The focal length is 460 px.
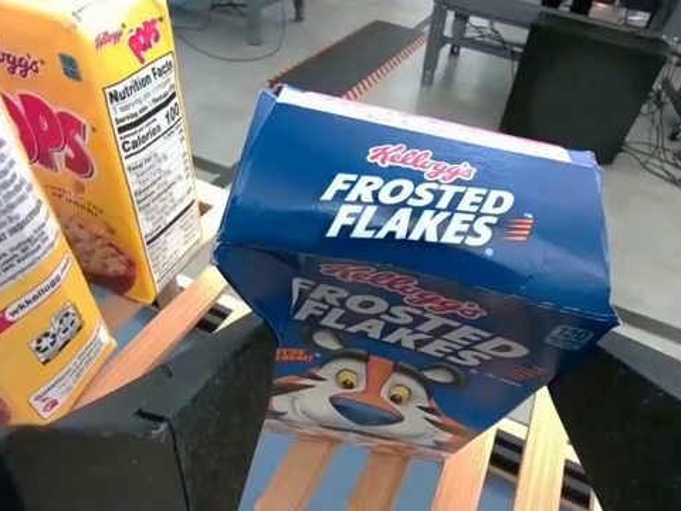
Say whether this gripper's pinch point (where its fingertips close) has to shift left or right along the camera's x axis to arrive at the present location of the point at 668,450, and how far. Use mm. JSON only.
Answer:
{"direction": "right", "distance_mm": 28}

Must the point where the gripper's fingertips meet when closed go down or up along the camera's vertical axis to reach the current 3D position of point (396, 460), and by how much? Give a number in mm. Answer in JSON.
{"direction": "down", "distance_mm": 57}

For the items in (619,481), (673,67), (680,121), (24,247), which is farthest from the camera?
(673,67)

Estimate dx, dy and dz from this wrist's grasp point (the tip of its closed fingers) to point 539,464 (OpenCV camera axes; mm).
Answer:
(56, 62, 61)

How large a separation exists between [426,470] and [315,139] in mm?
137

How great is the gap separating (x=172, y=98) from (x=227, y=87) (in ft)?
8.201

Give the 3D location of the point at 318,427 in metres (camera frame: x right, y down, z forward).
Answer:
(-0.006, 0.053, 0.142)

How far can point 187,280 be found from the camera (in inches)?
8.89

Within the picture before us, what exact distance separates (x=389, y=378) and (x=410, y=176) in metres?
0.051

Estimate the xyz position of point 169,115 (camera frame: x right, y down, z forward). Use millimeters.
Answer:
(-64, -53, 179)

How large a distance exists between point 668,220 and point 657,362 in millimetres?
2251

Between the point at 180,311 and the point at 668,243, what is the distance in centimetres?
208.5

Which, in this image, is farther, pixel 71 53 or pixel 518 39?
pixel 518 39

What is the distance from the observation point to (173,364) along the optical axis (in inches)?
3.07

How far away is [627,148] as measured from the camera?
224.6cm

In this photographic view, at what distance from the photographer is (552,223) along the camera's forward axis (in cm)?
7.7

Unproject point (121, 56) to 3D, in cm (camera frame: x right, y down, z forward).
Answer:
(-6.8, -6.2, 14.7)

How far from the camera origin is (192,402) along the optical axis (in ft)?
0.220

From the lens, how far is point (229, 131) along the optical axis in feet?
7.088

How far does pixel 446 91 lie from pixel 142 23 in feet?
8.632

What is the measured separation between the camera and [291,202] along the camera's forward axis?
0.077m

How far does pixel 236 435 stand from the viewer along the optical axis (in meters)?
0.083

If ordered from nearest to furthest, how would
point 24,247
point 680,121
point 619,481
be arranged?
point 619,481, point 24,247, point 680,121

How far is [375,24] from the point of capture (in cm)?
325.4

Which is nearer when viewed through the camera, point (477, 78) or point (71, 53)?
point (71, 53)

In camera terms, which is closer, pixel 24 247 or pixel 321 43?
pixel 24 247

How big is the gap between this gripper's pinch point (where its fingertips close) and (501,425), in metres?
0.101
